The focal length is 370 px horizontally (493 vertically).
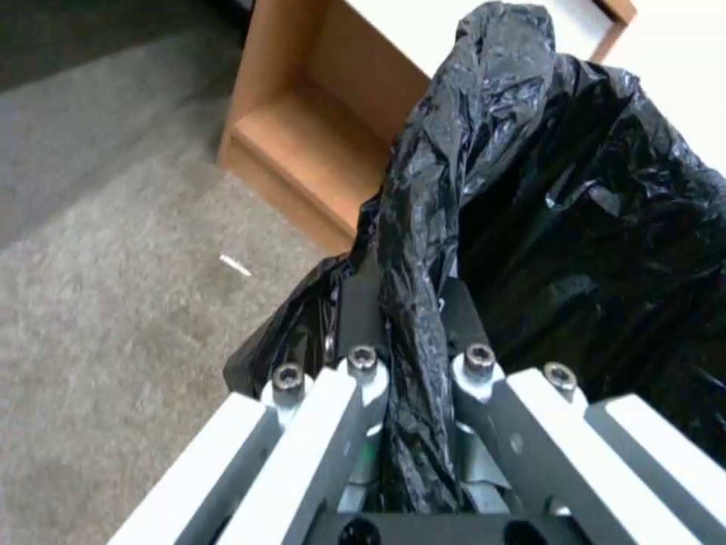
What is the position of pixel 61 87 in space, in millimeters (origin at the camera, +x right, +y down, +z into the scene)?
(-435, -199, 525)

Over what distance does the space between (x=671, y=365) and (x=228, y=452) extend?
22.8 cm

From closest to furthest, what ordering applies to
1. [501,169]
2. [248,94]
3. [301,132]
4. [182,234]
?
[501,169]
[182,234]
[248,94]
[301,132]

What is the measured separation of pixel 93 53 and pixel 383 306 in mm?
719

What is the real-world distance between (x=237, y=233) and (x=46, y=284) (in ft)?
0.761

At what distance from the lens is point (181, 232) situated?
506 mm

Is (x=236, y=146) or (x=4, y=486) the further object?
(x=236, y=146)

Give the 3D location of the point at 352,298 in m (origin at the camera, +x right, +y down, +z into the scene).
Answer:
(-0.003, 0.006, 0.112)

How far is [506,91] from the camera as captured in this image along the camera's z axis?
127 mm

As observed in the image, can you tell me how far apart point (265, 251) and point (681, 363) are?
1.629 ft

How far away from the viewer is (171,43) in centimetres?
72.5

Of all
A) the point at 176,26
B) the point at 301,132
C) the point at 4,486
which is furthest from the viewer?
the point at 176,26

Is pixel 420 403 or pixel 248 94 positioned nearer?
pixel 420 403

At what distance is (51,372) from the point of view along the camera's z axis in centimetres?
34.6

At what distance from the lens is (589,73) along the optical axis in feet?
0.522

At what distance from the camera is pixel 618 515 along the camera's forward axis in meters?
0.055

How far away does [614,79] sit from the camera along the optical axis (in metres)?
0.162

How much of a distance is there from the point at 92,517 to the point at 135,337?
0.140 meters

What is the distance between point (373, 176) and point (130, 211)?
417 millimetres

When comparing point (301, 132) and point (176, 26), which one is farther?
point (176, 26)

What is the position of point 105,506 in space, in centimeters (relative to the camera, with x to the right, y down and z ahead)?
(-22.4, 15.4, 31.6)

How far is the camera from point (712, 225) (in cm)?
17.6

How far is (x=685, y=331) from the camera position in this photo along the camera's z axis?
191 mm
